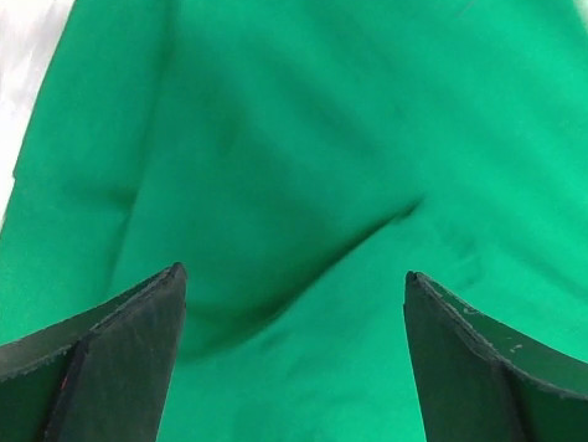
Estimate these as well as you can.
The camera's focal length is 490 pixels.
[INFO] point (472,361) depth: 85 millimetres.
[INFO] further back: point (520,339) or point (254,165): Point (254,165).
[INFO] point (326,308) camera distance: 252 millimetres.
